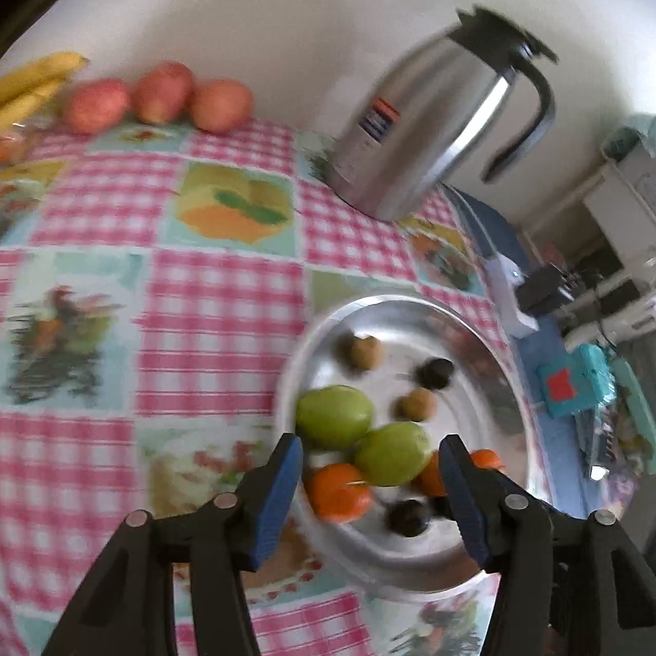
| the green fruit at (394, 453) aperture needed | 0.045 m. |
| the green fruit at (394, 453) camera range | 0.173 m. |
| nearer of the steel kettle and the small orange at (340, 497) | The small orange. |
